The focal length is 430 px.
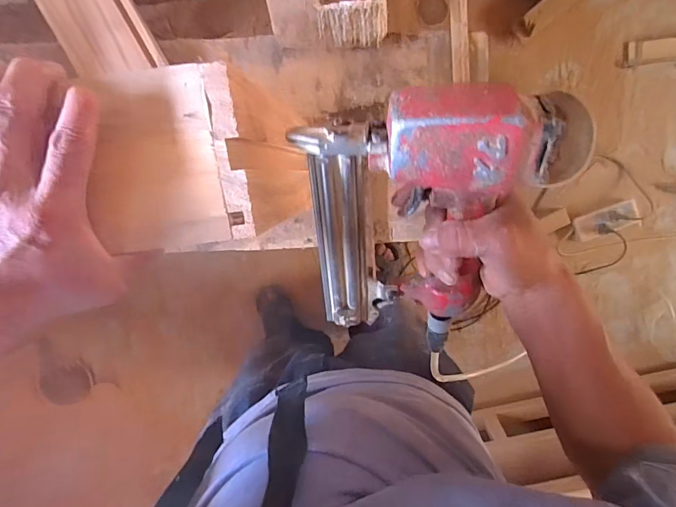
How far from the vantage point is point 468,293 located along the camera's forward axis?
36.2cm

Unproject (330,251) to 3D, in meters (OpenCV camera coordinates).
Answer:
(-0.005, -0.002, 0.362)

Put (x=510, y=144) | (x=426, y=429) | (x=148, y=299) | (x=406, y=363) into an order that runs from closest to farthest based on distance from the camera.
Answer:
(x=510, y=144)
(x=426, y=429)
(x=406, y=363)
(x=148, y=299)

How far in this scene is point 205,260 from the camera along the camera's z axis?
4.567 feet

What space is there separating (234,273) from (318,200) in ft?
3.651

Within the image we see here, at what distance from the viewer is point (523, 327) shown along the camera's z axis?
358 mm

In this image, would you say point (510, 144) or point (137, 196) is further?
point (137, 196)

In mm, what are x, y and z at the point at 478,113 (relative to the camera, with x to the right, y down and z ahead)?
(85, -84, 249)

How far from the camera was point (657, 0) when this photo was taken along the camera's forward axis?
1120mm

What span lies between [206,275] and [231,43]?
0.896 m

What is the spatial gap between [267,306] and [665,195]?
126.2 centimetres

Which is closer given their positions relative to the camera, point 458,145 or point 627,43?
point 458,145

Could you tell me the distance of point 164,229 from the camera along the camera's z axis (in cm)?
29.3

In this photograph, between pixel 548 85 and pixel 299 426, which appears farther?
pixel 548 85

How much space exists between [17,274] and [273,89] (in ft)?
1.474

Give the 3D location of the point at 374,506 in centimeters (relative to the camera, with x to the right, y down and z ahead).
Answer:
(2.4, 16.2, 27.3)

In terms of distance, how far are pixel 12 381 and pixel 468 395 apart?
5.129ft

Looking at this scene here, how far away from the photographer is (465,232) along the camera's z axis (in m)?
0.306

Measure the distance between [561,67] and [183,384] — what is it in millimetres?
1551

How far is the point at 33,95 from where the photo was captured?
26.4cm

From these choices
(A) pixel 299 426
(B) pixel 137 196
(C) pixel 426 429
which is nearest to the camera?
(B) pixel 137 196

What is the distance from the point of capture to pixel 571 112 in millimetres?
1155

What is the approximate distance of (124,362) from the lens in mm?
1493
